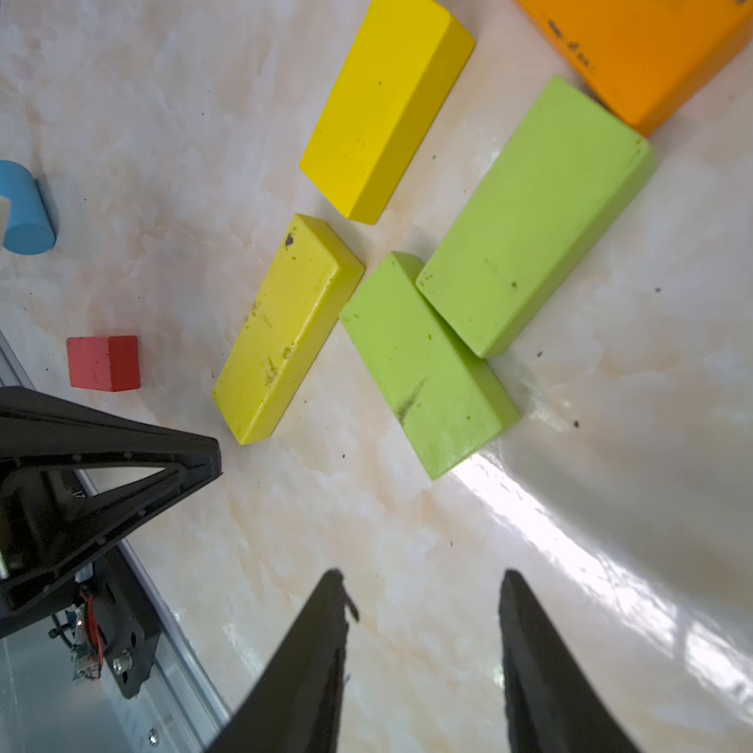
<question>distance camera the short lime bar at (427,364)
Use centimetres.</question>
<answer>12.4cm.</answer>
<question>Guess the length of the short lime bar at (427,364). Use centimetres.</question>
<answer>6.0cm.</answer>
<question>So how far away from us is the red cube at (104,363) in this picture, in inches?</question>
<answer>9.5in.</answer>
